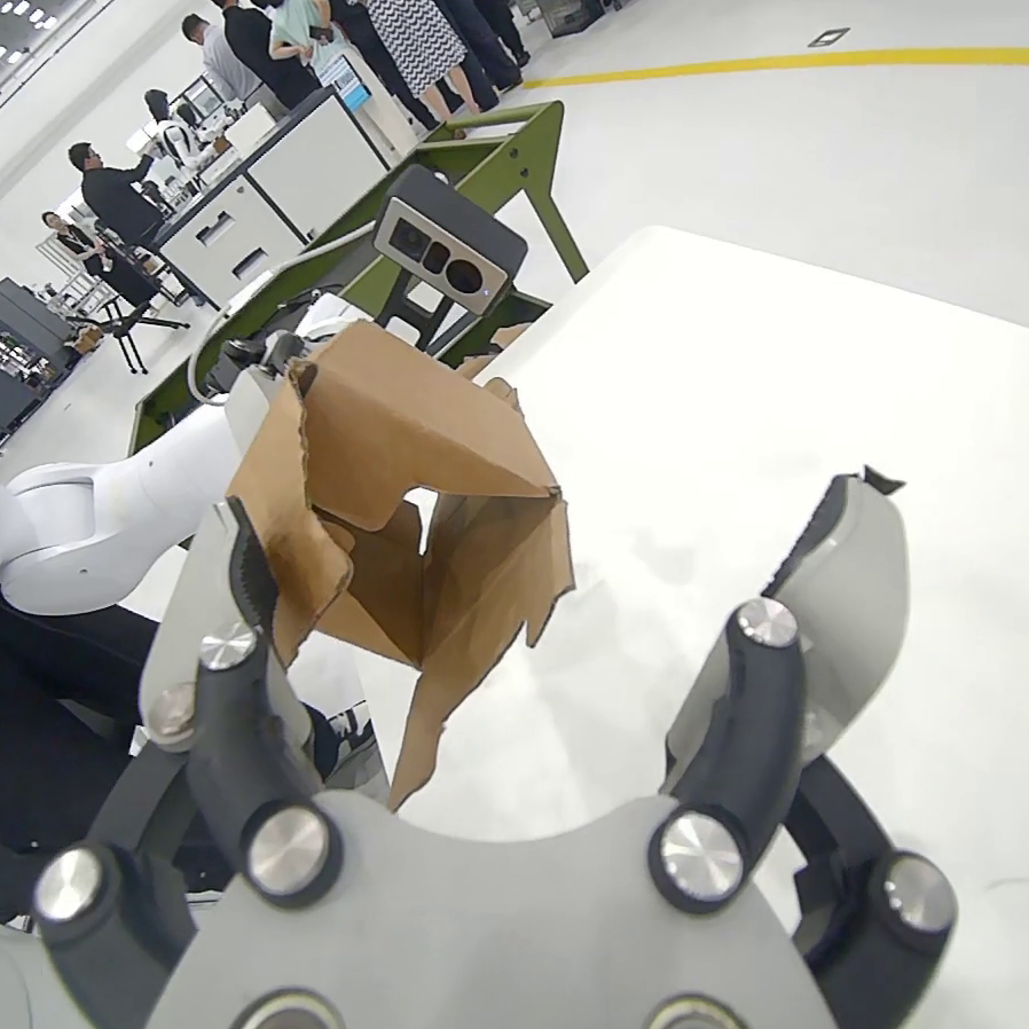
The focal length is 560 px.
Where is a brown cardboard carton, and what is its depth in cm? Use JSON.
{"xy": [376, 421], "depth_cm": 15.1}
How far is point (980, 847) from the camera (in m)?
0.248
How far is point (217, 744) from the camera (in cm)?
7.1
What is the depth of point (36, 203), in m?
4.346
